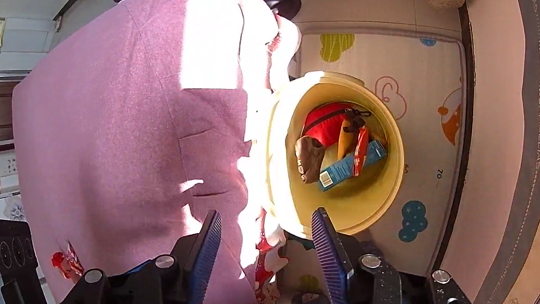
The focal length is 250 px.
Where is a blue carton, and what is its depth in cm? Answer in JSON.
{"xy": [347, 170], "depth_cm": 53.9}
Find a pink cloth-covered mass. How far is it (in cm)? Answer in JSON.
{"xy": [126, 144], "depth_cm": 24.6}
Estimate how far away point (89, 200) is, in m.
0.300
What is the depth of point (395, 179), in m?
0.352
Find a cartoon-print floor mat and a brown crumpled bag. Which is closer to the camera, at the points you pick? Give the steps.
Cartoon-print floor mat: at (419, 76), depth ≈ 52.2 cm
Brown crumpled bag: at (309, 160), depth ≈ 60.2 cm
Compare the depths: 52.2 < 60.2
Closer to the camera: cartoon-print floor mat
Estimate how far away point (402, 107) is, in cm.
55.4
